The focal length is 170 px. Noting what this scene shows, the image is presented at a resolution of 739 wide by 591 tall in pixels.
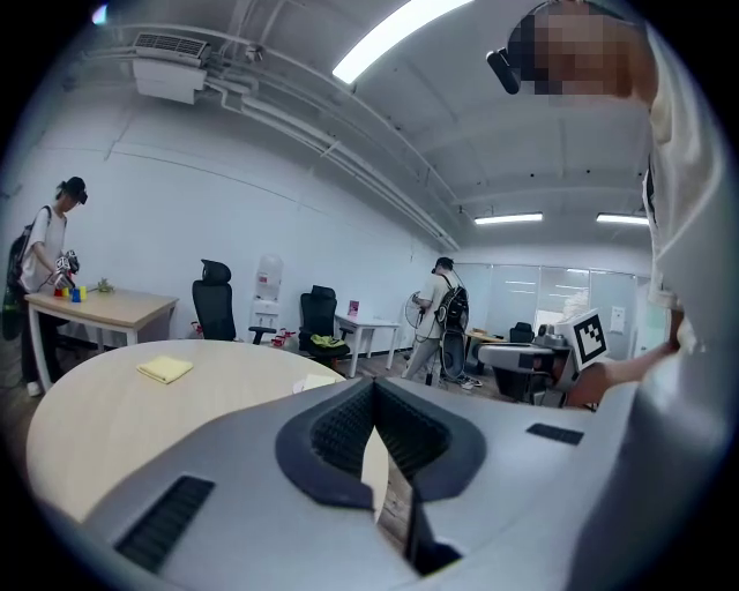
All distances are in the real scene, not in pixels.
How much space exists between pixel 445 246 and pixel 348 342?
3656mm

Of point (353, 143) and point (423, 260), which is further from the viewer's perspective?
point (423, 260)

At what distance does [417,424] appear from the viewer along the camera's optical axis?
0.069 meters

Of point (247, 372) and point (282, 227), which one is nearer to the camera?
point (247, 372)

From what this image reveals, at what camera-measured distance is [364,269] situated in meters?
2.781

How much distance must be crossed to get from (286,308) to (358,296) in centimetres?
111.8

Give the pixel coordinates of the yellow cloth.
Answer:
(163, 368)

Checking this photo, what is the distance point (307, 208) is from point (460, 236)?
3.892 meters

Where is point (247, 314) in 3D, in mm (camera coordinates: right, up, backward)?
(-1363, -237, -1717)

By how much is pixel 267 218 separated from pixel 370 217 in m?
1.611

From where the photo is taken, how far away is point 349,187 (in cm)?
246.0

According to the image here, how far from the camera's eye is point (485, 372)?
9.396 ft

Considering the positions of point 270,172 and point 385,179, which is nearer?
point 270,172

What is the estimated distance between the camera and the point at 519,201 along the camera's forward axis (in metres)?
2.806

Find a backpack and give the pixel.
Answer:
(445, 312)

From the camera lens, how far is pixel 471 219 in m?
3.035

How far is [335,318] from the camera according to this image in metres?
2.493

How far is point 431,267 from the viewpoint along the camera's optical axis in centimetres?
417.5

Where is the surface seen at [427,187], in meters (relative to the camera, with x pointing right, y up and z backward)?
(1.047, 1.914, -2.786)
